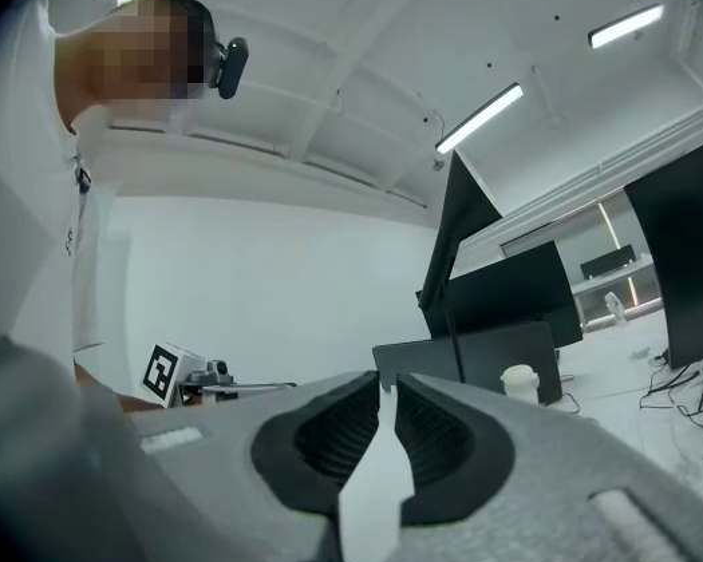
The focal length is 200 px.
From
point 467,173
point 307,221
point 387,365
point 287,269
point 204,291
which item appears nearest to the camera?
point 467,173

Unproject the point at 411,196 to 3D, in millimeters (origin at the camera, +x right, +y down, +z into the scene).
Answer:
(1162, -1695, 3689)

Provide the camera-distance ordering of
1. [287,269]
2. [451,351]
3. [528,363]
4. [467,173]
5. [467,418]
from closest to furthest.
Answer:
[467,418] → [467,173] → [528,363] → [451,351] → [287,269]

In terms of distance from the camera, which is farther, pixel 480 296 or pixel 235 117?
pixel 235 117

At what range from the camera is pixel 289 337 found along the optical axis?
1.560 meters

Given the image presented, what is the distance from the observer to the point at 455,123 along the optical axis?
225.1 cm

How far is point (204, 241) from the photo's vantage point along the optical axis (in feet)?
4.989

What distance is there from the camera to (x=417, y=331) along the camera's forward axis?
2235 mm

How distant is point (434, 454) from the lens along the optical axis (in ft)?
0.229

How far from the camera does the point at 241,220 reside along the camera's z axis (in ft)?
5.771

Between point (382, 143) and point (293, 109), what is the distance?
132.6 centimetres

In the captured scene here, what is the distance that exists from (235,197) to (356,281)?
5.440 ft

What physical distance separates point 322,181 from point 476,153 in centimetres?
264.3

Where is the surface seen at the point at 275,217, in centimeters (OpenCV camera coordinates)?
(-77.2, -62.7, 195.0)

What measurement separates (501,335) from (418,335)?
182.5cm

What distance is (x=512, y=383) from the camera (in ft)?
1.138

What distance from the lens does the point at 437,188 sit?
359.9 centimetres

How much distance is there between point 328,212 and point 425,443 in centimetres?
245.1

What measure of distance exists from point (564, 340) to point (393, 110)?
2.935 m

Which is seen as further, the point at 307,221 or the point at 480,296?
the point at 307,221

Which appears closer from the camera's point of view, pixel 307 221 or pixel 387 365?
pixel 387 365

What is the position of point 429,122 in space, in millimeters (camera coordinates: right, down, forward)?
(1014, -2232, 2237)

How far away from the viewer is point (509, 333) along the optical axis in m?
0.470
